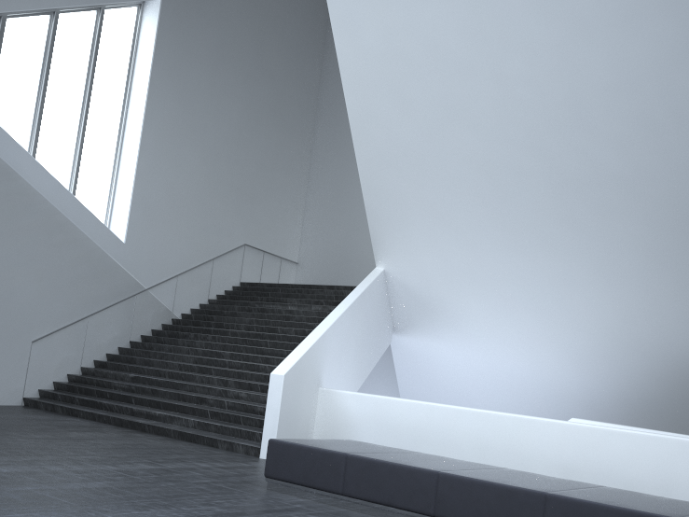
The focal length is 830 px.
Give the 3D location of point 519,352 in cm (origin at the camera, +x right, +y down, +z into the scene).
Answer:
(356, 190, 1663)

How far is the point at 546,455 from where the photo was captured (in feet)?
36.9

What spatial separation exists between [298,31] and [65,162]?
10.6 metres

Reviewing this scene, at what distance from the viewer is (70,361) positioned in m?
17.7

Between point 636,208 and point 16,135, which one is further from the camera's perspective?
point 16,135

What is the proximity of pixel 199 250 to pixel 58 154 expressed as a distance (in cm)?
498

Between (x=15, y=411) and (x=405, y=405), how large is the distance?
7.35 m

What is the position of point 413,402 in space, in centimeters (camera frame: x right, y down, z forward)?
(108, 225, 1281)

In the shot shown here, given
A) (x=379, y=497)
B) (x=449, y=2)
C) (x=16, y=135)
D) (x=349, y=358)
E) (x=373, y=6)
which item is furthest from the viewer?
(x=16, y=135)

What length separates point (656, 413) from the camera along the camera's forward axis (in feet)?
48.9

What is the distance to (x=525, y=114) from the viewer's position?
482 inches

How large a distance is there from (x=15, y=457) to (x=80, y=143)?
401 inches

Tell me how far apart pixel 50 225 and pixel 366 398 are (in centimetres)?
785

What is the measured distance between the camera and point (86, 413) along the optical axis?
1517cm

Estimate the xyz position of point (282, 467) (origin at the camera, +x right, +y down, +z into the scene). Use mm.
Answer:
(-685, 2328, 9209)

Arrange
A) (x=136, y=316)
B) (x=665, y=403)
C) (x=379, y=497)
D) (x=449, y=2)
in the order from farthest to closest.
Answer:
(x=136, y=316), (x=665, y=403), (x=449, y=2), (x=379, y=497)

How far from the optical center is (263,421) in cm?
1331

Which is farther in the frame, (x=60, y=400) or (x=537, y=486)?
(x=60, y=400)

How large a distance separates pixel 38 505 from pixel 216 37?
1695 cm

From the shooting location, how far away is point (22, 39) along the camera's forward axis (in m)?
16.9

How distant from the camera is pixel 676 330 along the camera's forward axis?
13114 mm

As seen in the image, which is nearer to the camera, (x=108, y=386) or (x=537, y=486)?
(x=537, y=486)

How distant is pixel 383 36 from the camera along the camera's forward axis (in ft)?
43.3
